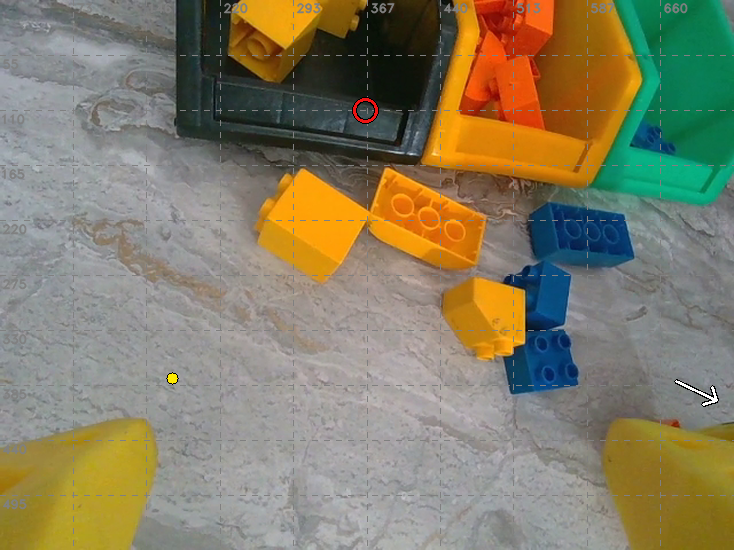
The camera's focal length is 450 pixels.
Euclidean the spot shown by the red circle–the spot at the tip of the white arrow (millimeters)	305
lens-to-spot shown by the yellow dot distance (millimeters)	189
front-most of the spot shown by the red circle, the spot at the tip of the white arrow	spot shown by the red circle
